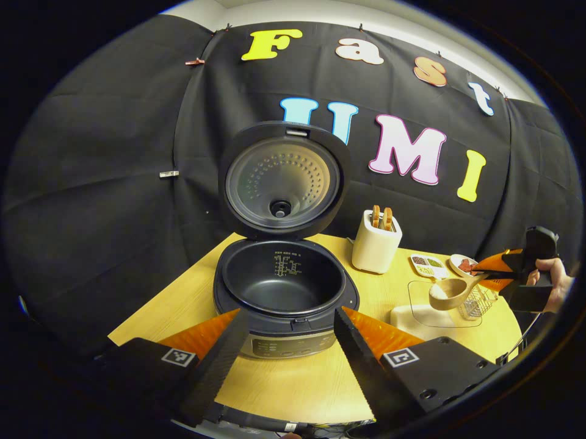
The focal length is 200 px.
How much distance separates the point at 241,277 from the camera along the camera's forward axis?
0.361 m

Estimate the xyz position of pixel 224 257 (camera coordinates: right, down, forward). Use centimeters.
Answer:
(-12.3, 7.8, 33.2)

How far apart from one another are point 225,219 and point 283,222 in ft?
0.386

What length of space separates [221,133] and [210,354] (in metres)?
0.935

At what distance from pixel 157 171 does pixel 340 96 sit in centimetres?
90.0

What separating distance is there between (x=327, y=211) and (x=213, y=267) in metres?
0.377

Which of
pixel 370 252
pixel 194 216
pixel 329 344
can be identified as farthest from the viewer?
pixel 194 216

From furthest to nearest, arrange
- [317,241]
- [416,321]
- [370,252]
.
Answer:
[317,241], [370,252], [416,321]

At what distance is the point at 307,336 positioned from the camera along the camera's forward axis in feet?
0.662

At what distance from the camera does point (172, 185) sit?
2.713 ft

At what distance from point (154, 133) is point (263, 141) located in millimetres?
717

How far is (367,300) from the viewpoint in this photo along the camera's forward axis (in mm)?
448

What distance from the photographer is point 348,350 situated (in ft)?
0.302

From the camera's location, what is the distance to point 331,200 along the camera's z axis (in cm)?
38.2

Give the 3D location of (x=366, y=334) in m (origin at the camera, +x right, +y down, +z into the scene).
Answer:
(0.045, 0.079, 0.093)

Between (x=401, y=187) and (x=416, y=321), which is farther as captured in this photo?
(x=401, y=187)

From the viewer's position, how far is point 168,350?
0.195 feet

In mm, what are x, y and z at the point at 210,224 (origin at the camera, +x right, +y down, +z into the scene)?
(-424, 25, 947)

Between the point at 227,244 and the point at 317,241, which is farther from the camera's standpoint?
the point at 317,241

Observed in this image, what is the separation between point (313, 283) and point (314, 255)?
7.3 centimetres

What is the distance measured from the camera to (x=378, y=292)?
1.577 ft

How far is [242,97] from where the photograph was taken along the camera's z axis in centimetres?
72.4

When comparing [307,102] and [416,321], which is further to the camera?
[307,102]
